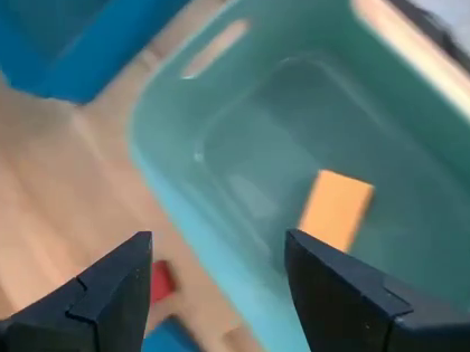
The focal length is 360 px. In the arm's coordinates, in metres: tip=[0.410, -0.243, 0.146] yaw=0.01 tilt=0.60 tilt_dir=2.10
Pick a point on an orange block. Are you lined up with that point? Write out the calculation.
Orange block: pixel (337, 209)
Going straight down, the gripper lands at: (272, 242)
Error right in the picture ≈ 0.041 m
Error up in the picture ≈ 0.020 m
Picture right, in the arm's axes = (cos(yaw), sin(yaw)) = (cos(0.01), sin(0.01)) = (1.000, 0.010)
Picture up, in the arm's axes = (-sin(yaw), cos(yaw)) = (-0.010, 1.000)
Move = error right × picture right + error up × picture up = 0.041 × (1.000, 0.010) + 0.020 × (-0.010, 1.000) = (0.041, 0.020) m
Goal = tip + move = (0.410, -0.243) + (0.041, 0.020) = (0.451, -0.223) m
Distance to move = √(0.041² + 0.020²) = 0.046 m
Lined up (within 0.02 m)? 0.046 ≥ 0.02, so no
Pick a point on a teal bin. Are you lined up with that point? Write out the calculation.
Teal bin: pixel (293, 159)
Going straight down, the gripper lands at: (272, 242)
Error right in the picture ≈ 0.017 m
Error up in the picture ≈ 0.056 m
Picture right, in the arm's axes = (cos(yaw), sin(yaw)) = (cos(0.01), sin(0.01)) = (1.000, 0.010)
Picture up, in the arm's axes = (-sin(yaw), cos(yaw)) = (-0.010, 1.000)
Move = error right × picture right + error up × picture up = 0.017 × (1.000, 0.010) + 0.056 × (-0.010, 1.000) = (0.016, 0.056) m
Goal = tip + move = (0.410, -0.243) + (0.016, 0.056) = (0.426, -0.187) m
Distance to move = √(0.016² + 0.056²) = 0.058 m
Lined up (within 0.02 m)? 0.058 ≥ 0.02, so no
